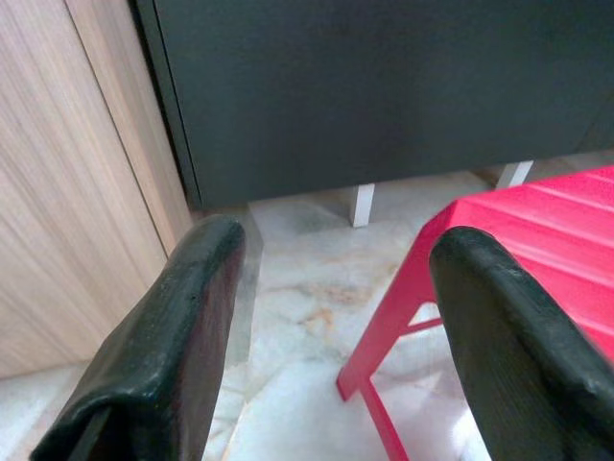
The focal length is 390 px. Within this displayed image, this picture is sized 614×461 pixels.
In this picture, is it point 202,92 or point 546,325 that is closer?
point 546,325

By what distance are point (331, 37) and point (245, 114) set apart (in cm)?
15.9

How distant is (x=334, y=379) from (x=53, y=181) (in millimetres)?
549

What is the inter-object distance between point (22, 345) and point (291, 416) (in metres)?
0.421

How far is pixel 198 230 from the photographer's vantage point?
0.308 ft

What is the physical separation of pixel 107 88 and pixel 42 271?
257 millimetres

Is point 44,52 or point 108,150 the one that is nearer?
point 44,52

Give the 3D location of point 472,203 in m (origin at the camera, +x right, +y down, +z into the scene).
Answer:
(0.156, -0.024, 0.374)

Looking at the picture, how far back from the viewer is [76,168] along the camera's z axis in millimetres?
375

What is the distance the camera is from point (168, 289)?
0.068m

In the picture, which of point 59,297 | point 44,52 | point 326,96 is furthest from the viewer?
point 326,96

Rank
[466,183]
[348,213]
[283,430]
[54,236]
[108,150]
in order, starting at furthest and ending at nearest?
[466,183] > [348,213] > [283,430] > [54,236] > [108,150]

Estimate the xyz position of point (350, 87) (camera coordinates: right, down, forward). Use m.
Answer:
(0.061, -0.208, 0.581)

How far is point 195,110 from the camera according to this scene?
545 millimetres

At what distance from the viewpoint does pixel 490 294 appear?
0.074 m

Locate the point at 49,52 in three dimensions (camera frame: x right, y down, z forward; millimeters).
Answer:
(-199, -134, 299)

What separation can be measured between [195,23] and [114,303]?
14.88 inches

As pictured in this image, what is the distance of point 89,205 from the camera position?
410 millimetres

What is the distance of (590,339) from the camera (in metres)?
0.064

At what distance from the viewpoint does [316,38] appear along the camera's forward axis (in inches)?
20.31

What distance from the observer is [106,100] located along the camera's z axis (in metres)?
0.336

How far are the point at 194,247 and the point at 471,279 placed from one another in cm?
5.9

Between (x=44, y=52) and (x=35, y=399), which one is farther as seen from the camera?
(x=35, y=399)
